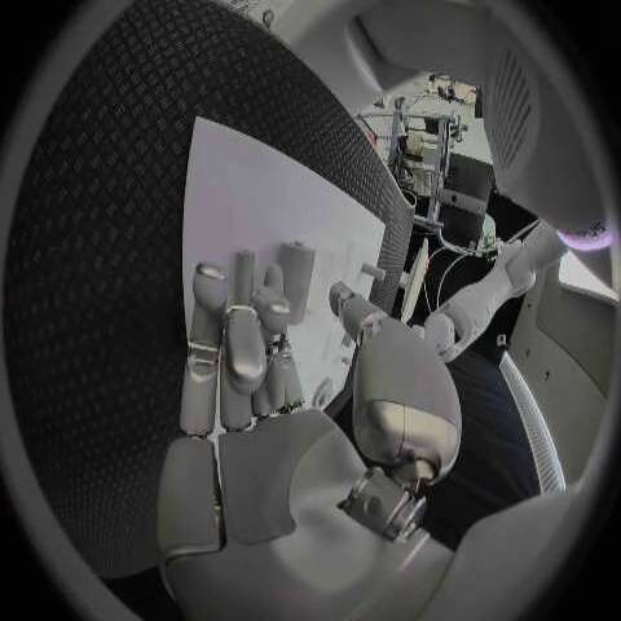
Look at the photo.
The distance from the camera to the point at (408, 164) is 0.970 m.
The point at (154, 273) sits 0.090 m from the camera.
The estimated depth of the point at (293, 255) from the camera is 0.141 m.
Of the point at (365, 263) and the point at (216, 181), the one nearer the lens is the point at (216, 181).
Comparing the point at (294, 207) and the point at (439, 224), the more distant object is the point at (439, 224).
